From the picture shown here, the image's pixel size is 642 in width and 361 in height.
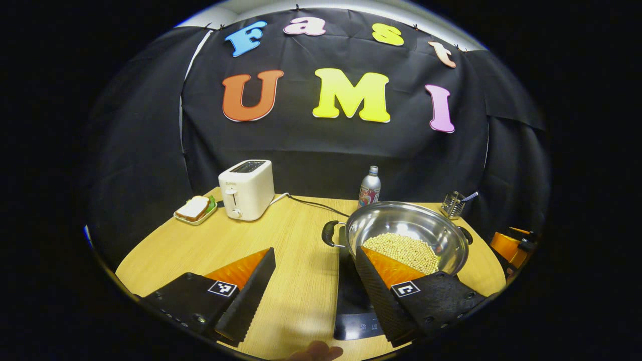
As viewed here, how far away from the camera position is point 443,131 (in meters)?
0.576

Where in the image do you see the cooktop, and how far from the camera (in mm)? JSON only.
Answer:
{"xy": [350, 296], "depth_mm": 197}

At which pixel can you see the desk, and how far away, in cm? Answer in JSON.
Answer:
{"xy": [296, 260], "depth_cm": 31.5}

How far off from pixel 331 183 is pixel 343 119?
12.95 inches

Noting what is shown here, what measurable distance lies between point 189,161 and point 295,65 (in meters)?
0.768

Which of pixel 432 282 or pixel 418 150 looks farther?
pixel 418 150

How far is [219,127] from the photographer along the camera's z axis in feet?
2.004

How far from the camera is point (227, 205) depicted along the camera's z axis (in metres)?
0.421

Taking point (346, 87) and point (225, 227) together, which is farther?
point (346, 87)

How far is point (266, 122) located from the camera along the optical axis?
0.624 meters

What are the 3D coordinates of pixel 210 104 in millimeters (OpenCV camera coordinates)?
(-539, -445, 558)

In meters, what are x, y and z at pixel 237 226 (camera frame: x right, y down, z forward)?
(-0.246, 0.144, 0.415)

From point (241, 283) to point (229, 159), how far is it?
740 mm

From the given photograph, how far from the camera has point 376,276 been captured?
0.294ft

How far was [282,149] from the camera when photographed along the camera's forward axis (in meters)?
0.672

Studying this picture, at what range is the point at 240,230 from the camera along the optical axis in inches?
15.72

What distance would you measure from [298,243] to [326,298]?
0.595 ft

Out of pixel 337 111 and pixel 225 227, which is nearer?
pixel 225 227

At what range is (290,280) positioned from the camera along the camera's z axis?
0.262m
